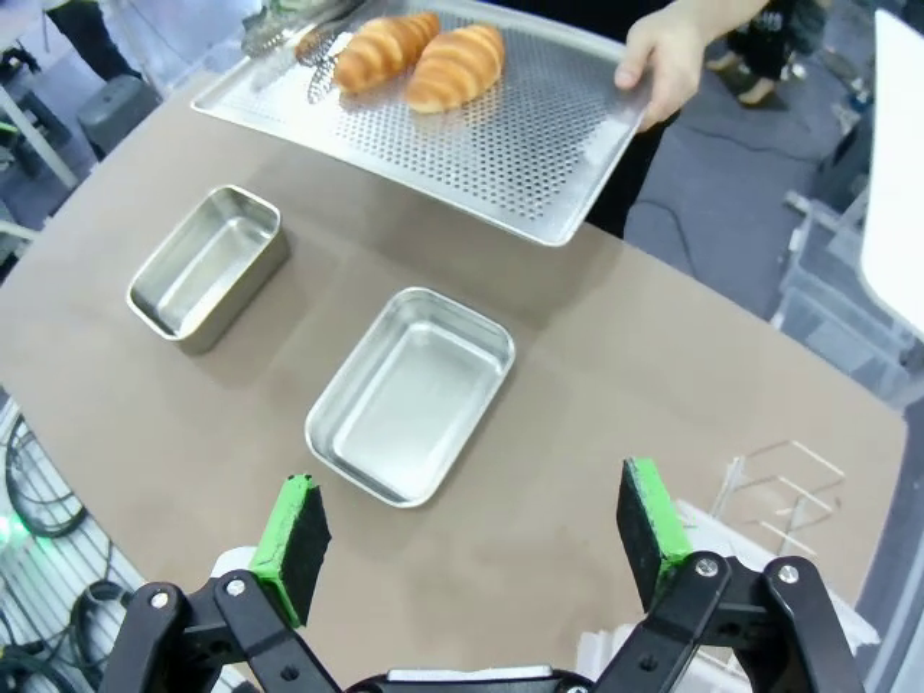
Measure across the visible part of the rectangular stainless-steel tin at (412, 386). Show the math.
True size ≈ 19.2 cm
Edges: (354, 481), (463, 306)
Size in the image = √((463 - 354)² + (481 - 306)²) = 206 px
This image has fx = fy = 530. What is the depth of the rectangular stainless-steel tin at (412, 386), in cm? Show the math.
Depth = focal length · true size / size in the image = 530 · 19.2 / 206 = 49.4 cm
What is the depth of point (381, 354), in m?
0.525
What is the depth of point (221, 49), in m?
1.922
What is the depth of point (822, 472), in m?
0.450
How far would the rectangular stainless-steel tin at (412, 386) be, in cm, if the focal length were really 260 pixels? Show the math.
Depth = focal length · true size / size in the image = 260 · 19.2 / 206 = 24.2 cm
